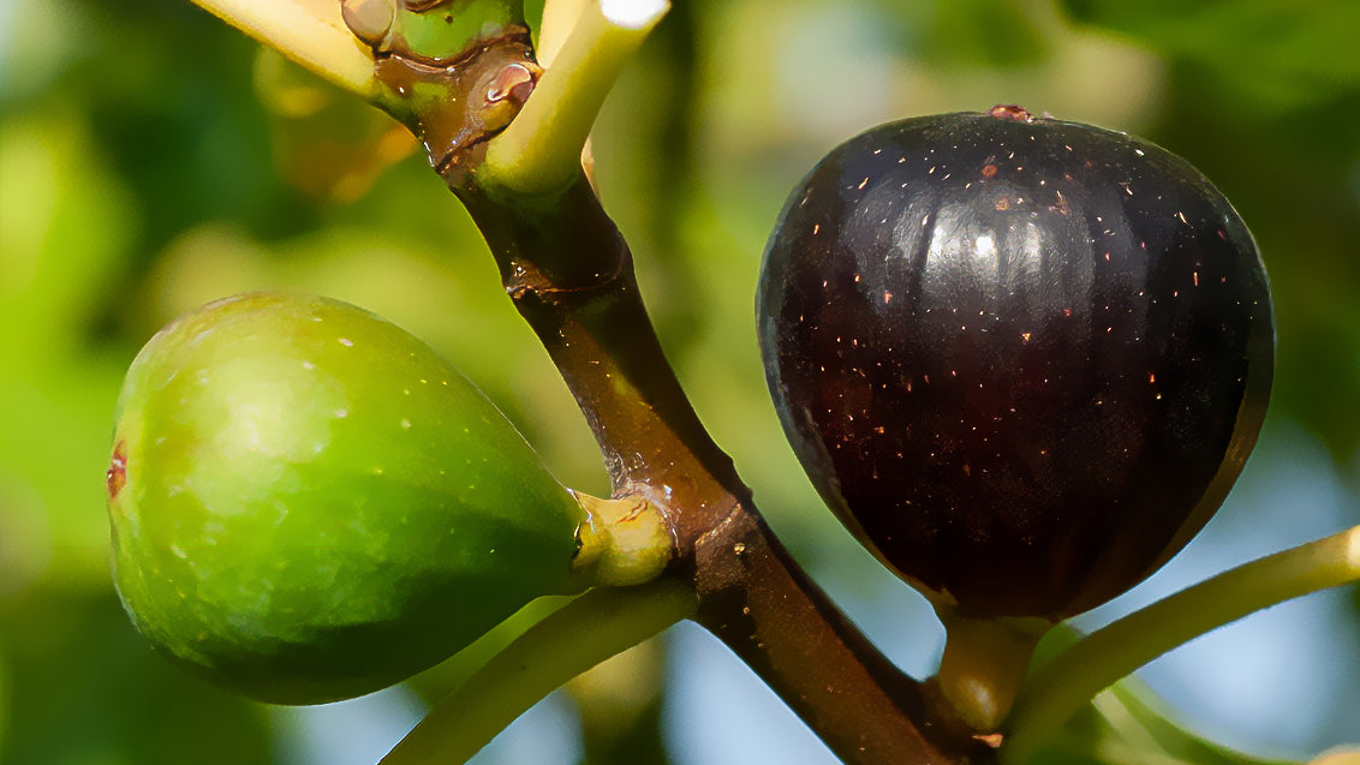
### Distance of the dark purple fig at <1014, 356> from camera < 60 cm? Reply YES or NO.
YES

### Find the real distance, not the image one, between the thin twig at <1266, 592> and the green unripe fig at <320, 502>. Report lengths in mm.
88 mm

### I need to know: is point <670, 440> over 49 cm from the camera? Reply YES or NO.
NO

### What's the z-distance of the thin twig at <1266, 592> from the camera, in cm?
25.6 cm

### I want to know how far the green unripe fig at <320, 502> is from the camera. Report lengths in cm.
23.4 cm

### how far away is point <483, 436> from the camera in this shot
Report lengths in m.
0.242 m

